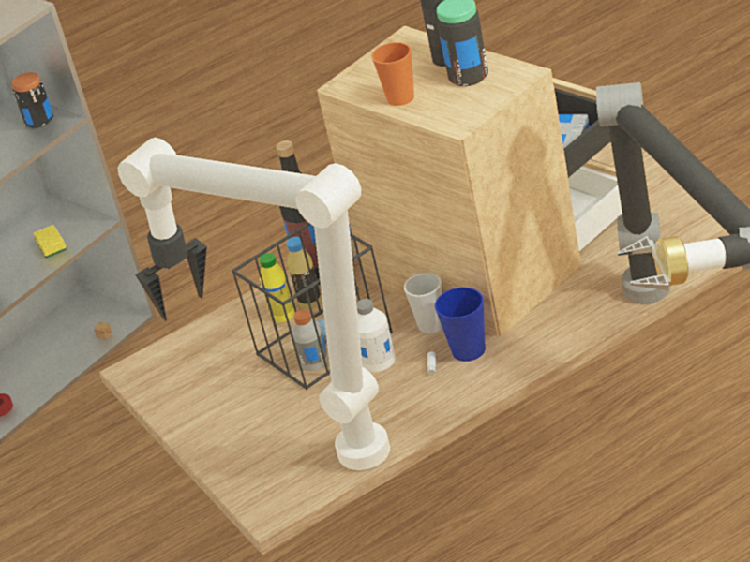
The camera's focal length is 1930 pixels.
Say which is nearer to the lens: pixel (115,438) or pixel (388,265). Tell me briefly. Pretty sure it's pixel (388,265).
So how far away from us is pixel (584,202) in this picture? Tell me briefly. It's about 3.73 meters away.
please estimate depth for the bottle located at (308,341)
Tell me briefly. 3.46 meters.
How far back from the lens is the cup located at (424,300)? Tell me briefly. The cup located at (424,300) sits about 3.47 meters away.
